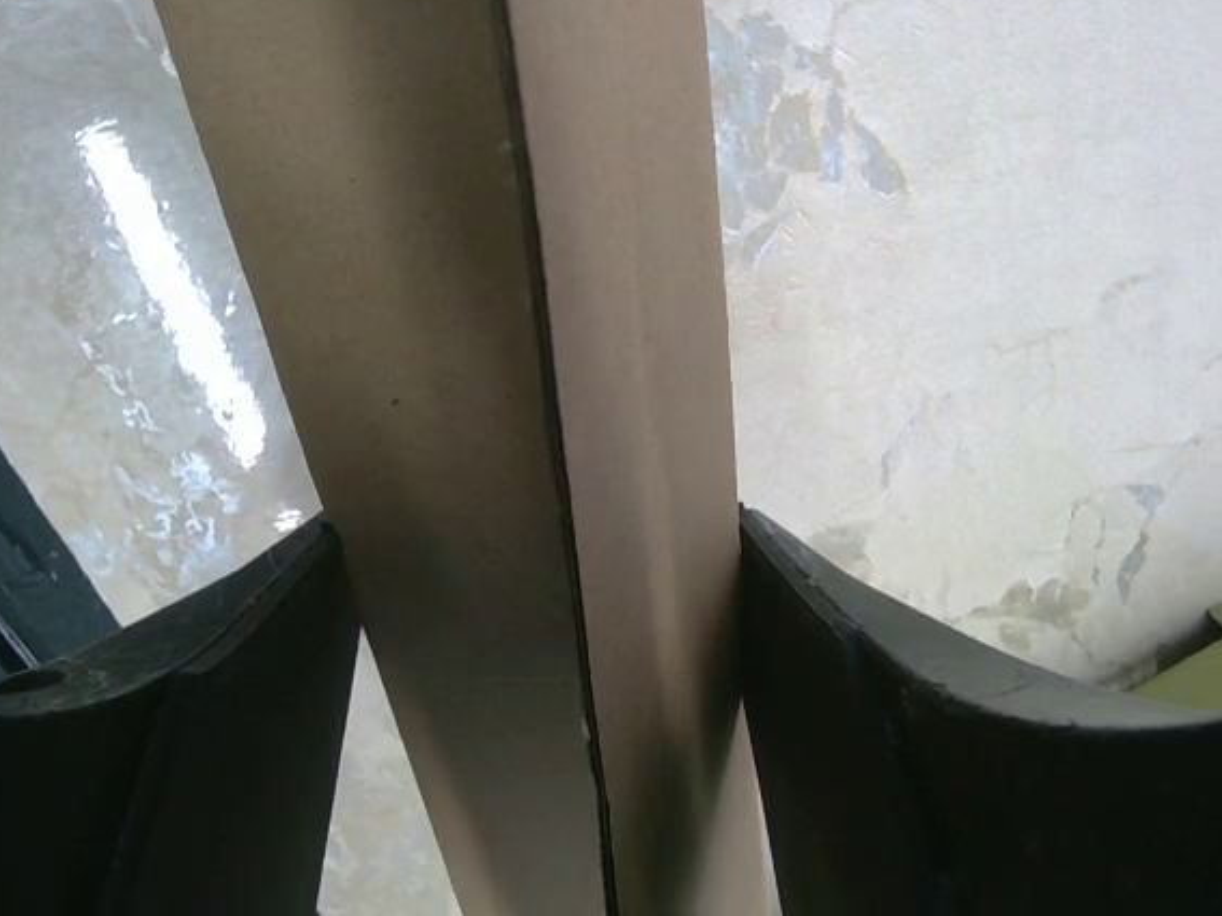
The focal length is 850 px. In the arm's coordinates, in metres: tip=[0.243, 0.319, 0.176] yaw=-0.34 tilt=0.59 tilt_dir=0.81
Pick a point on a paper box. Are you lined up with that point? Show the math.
Paper box: at (408, 313)
Where the gripper would land: (546, 513)
Error right in the picture ≈ -0.025 m
Error up in the picture ≈ 0.044 m
Picture right, in the arm's axes = (cos(yaw), sin(yaw)) = (cos(-0.34), sin(-0.34)) = (0.943, -0.333)
Picture up, in the arm's axes = (-sin(yaw), cos(yaw)) = (0.333, 0.943)
Move = error right · picture right + error up · picture up = -0.025 · (0.943, -0.333) + 0.044 · (0.333, 0.943) = (-0.009, 0.050) m
Goal = tip + move = (0.243, 0.319) + (-0.009, 0.050) = (0.234, 0.369) m
Length of the move = √((-0.009)² + 0.050²) = 0.051 m
Lined up (within 0.02 m)? 0.051 ≥ 0.02, so no
